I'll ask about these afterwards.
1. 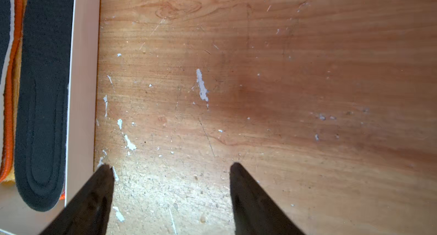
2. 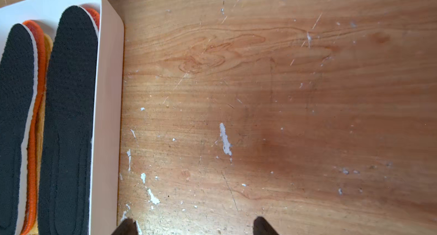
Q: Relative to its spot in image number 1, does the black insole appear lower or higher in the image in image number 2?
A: Lower.
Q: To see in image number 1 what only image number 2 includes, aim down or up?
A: Up.
